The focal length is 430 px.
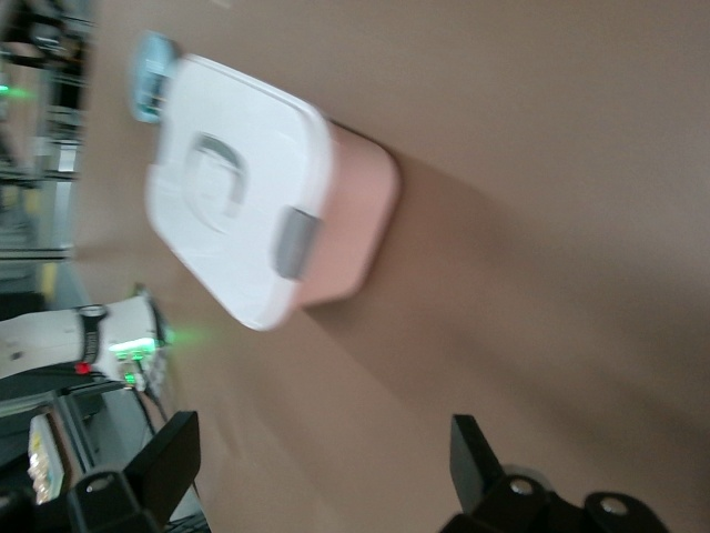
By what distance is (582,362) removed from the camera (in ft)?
1.22

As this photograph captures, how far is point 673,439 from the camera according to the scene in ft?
1.08

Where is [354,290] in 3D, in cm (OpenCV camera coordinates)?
(-0.4, 2.8, 54.7)

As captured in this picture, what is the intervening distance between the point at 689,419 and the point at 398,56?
0.45 m

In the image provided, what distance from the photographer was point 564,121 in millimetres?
377

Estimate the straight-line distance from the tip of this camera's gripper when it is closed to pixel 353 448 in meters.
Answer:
0.43

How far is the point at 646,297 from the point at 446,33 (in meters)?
0.32

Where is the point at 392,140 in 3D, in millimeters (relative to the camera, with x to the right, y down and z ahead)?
(40, -149, 502)

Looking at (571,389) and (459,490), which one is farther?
(571,389)

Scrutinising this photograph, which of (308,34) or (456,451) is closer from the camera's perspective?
(456,451)

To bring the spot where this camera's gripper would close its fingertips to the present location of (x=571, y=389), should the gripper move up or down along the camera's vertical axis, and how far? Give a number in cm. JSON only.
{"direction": "down", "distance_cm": 4.8}

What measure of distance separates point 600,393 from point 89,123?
1.44 m

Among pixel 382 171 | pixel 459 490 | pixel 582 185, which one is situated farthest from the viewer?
pixel 382 171

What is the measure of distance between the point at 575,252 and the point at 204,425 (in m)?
0.73

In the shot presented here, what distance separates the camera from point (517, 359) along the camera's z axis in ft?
1.35

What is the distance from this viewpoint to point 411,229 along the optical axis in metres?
0.49

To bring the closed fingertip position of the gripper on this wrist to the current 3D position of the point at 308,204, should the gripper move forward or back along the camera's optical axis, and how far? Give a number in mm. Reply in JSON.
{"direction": "forward", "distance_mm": 222}

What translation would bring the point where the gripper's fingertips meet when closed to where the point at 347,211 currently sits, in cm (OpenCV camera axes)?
(0.1, -11.7, 27.4)

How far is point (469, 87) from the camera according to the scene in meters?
0.43

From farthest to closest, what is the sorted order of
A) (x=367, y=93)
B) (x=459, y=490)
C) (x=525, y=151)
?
(x=367, y=93) > (x=525, y=151) > (x=459, y=490)

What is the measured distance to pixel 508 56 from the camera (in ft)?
1.34

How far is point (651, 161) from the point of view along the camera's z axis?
335 millimetres

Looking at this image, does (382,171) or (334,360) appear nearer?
(382,171)

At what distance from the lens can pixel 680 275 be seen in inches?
12.77

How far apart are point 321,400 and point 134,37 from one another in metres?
0.96

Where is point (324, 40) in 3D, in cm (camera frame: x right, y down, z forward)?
(-4.5, -30.7, 57.6)

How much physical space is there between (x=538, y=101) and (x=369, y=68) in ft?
0.72
